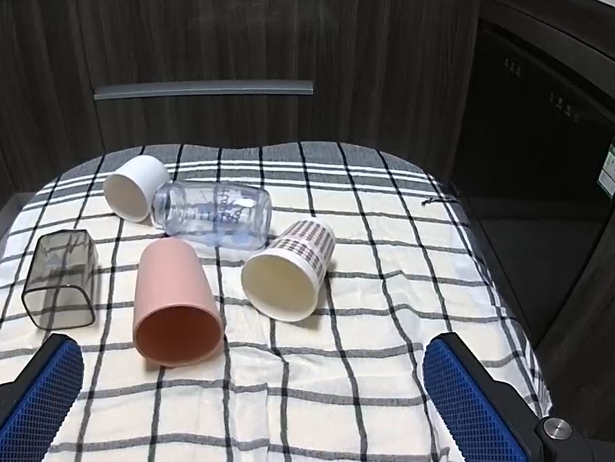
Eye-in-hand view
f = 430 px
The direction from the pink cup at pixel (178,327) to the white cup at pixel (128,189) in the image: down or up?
up

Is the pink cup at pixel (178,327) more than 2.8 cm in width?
yep

